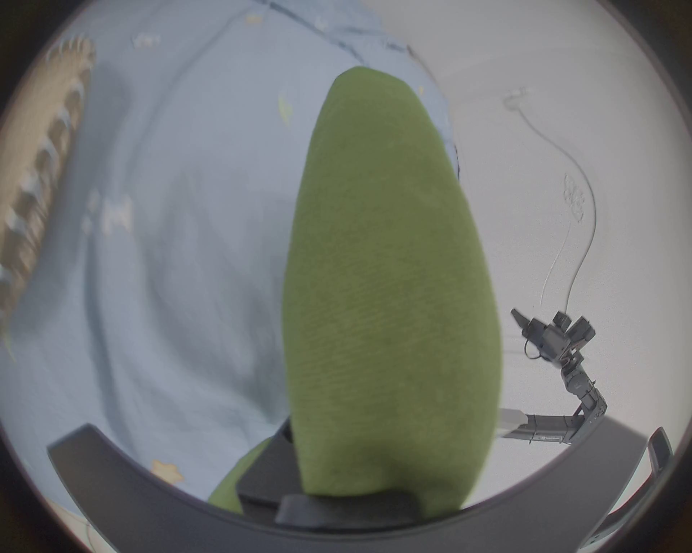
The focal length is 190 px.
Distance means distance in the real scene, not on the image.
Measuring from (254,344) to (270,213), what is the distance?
0.13m

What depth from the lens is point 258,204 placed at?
0.17 meters

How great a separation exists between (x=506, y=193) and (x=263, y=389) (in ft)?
3.66

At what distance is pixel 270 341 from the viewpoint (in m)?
0.18

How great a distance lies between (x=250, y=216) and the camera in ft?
0.55

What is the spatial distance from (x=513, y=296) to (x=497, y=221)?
356mm

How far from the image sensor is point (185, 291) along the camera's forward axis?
126 millimetres

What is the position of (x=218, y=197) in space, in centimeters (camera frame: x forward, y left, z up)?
(14.4, 11.8, 7.4)

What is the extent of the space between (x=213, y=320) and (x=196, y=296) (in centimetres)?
2.6

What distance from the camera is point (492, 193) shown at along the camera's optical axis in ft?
2.38

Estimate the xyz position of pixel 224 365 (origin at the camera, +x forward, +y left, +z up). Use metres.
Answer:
(0.145, 0.113, -0.082)

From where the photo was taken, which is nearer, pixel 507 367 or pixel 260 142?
pixel 260 142

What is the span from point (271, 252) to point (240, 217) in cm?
4.5

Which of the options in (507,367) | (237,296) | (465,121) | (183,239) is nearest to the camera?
(183,239)

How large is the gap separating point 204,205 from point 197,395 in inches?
6.80

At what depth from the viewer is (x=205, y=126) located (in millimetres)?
126

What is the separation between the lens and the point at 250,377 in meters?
0.16

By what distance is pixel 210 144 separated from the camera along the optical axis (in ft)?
0.43

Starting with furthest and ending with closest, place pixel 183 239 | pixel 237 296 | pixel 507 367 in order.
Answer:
pixel 507 367 → pixel 237 296 → pixel 183 239

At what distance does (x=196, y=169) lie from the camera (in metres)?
0.13

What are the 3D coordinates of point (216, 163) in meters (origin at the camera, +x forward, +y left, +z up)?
(0.140, 0.123, 0.108)

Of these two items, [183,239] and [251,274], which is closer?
[183,239]
